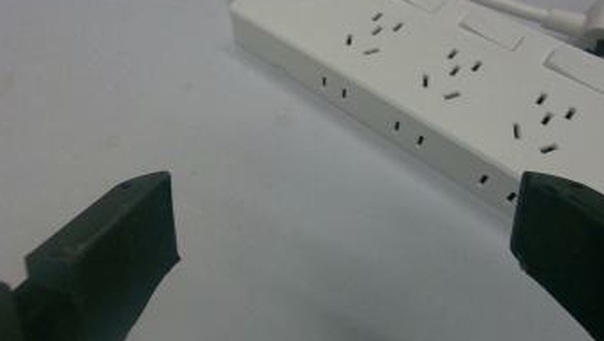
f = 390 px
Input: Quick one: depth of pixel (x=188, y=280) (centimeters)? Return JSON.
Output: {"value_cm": 16}
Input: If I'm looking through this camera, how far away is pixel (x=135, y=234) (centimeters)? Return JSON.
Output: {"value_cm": 8}
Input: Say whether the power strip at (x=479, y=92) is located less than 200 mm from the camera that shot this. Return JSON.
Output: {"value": true}
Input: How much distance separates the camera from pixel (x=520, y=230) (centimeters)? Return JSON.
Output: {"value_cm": 9}
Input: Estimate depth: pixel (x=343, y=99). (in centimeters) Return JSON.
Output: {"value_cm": 19}
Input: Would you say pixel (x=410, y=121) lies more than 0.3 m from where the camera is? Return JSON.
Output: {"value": false}
